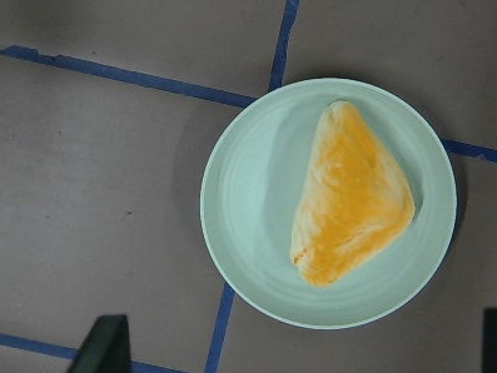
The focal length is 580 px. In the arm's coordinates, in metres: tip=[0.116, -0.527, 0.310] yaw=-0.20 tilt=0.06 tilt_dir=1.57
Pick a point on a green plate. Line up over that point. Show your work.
Green plate: at (254, 170)
Spot straight below the gripper: (280, 172)
Gap right in the image ≈ -0.020 m
Gap up in the image ≈ 0.001 m
Image right, in the arm's axes = (cos(yaw), sin(yaw)) = (cos(-0.20), sin(-0.20)) = (0.980, -0.199)
Image up, in the arm's axes = (-sin(yaw), cos(yaw)) = (0.199, 0.980)
Move = gap right × image right + gap up × image up = -0.020 × (0.980, -0.199) + 0.001 × (0.199, 0.980) = (-0.019, 0.005) m
New position = tip + move = (0.116, -0.527) + (-0.019, 0.005) = (0.097, -0.522) m
Distance to move = √((-0.019)² + 0.005²) = 0.01965 m
Lined up already (within 0.02 m)? 0.01965 < 0.02, so yes
